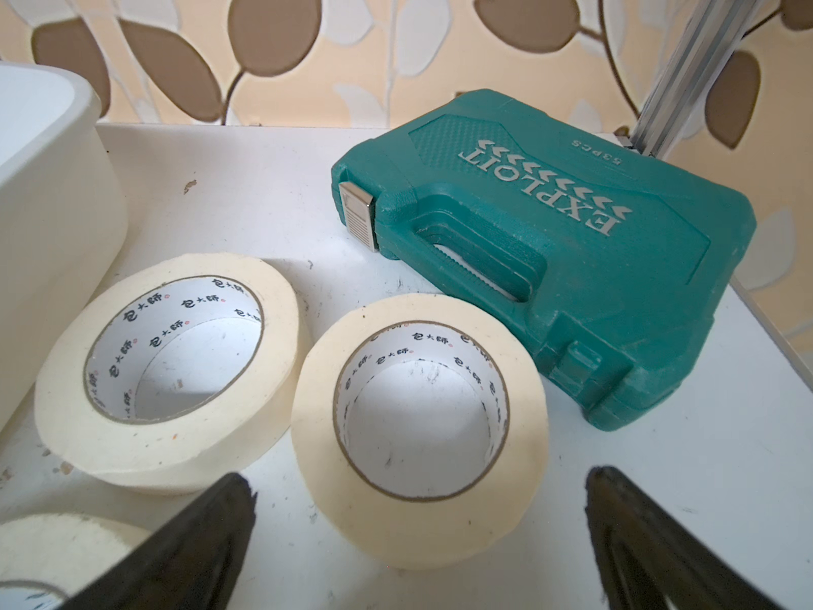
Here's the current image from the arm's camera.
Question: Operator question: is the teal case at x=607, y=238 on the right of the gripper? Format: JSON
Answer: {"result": true}

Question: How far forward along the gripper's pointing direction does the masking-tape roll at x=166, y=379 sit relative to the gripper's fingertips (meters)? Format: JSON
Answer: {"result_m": 0.093}

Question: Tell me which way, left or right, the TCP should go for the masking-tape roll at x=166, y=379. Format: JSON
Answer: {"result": "left"}

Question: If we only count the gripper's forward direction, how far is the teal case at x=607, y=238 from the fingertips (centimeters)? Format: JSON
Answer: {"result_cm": 13.7}

